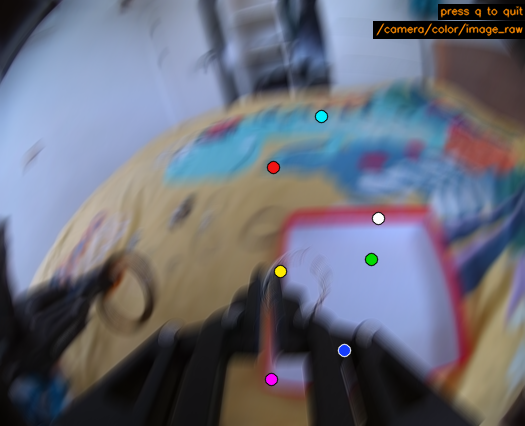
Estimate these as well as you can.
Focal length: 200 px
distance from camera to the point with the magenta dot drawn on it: 0.149 m
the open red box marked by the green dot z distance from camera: 0.235 m
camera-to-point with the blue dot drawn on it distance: 0.061 m
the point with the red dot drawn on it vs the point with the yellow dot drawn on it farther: The point with the red dot drawn on it
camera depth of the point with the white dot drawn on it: 0.241 m
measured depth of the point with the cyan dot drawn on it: 0.636 m
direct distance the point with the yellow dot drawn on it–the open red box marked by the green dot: 0.172 m
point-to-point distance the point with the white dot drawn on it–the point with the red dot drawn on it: 0.264 m
